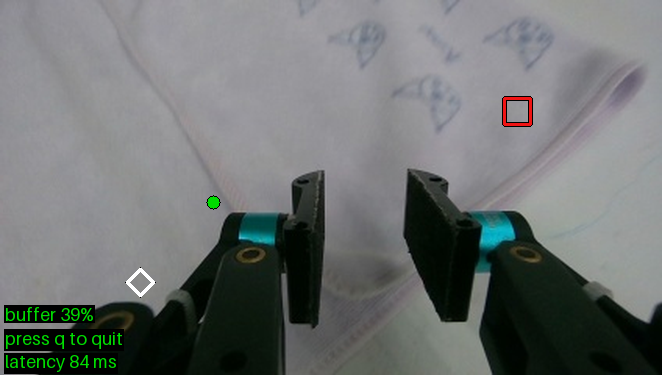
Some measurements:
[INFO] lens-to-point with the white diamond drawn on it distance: 0.13 meters
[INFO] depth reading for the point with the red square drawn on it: 0.15 meters
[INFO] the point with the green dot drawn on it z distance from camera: 0.14 meters
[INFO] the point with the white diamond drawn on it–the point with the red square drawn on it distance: 0.18 meters
